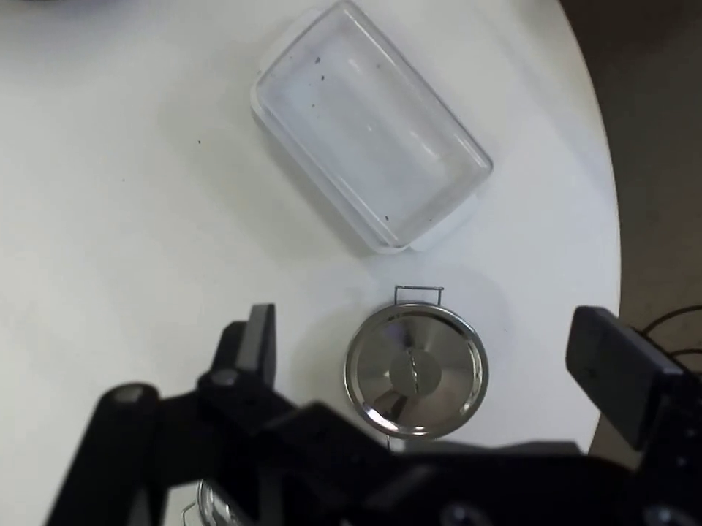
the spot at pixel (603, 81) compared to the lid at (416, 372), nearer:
the lid at (416, 372)
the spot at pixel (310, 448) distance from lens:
3 inches
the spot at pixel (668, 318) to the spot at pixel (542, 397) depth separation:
31 inches
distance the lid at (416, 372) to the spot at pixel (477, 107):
8 inches
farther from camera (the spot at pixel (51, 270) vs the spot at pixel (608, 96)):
the spot at pixel (608, 96)
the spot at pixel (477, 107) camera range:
15 inches
